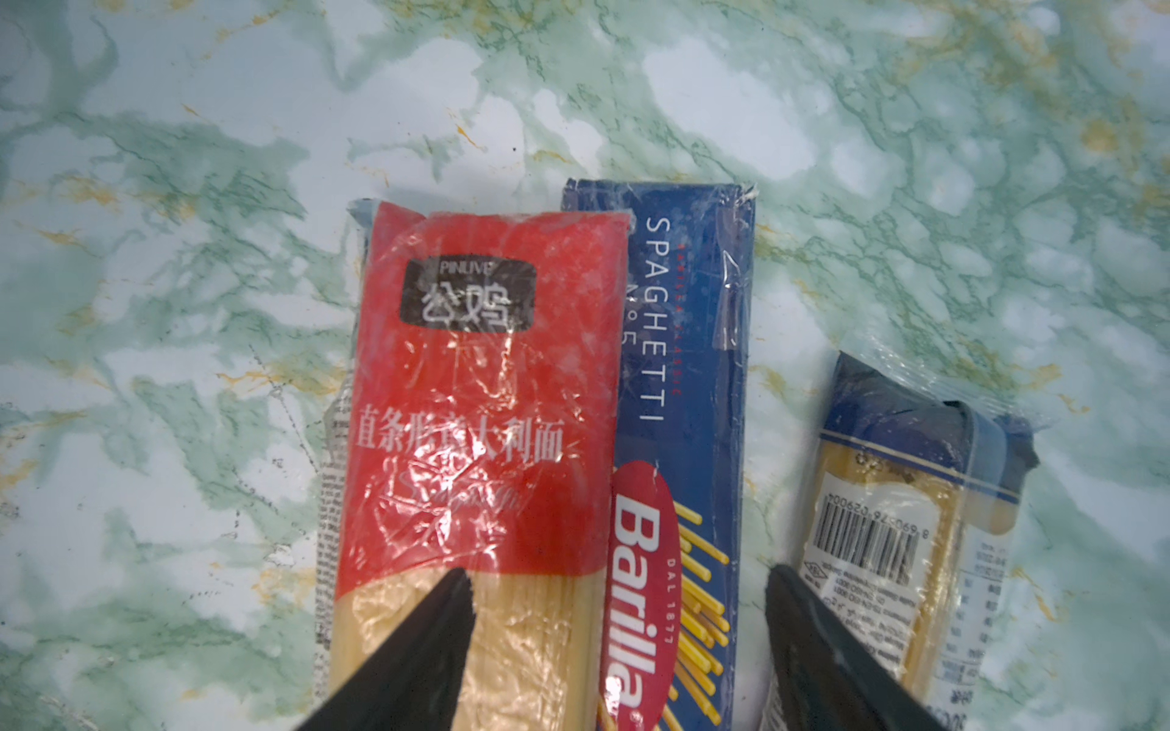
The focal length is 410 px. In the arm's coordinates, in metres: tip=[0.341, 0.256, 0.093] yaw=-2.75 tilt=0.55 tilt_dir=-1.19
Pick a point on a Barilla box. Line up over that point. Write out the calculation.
Barilla box: pixel (672, 589)
Going straight down, the gripper lands at: (609, 541)
Error right in the picture: about 0.021 m
Error up in the picture: about -0.020 m
Picture right, in the arm's axes = (cos(yaw), sin(yaw)) = (cos(-2.75), sin(-2.75)) = (-0.924, -0.382)
Picture up, in the arm's axes = (-sin(yaw), cos(yaw)) = (0.382, -0.924)
Move = error right * picture right + error up * picture up = 0.021 * (-0.924, -0.382) + (-0.020) * (0.382, -0.924) = (-0.027, 0.010) m
Target = tip + move = (0.341, 0.256) + (-0.027, 0.010) = (0.314, 0.266) m
Length of the move = sqrt((-0.027)^2 + 0.010^2) = 0.029 m
Lined up to begin with (within 0.02 m)? 0.029 >= 0.02, so no
